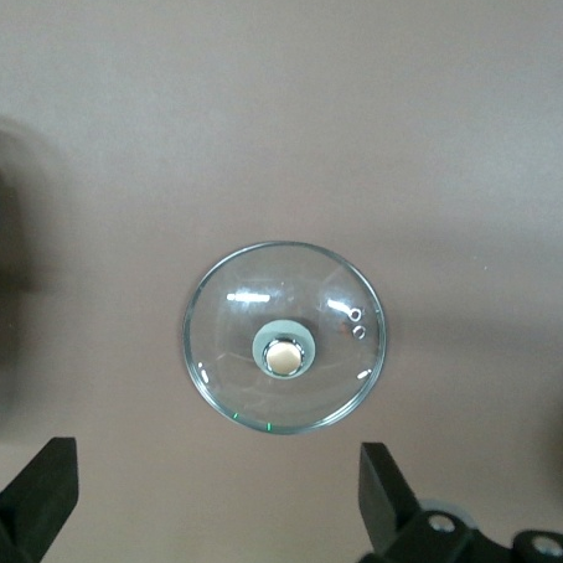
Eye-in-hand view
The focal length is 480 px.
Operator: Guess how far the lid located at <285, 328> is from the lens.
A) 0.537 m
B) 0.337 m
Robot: A)
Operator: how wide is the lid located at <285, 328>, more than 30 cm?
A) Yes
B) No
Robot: B)
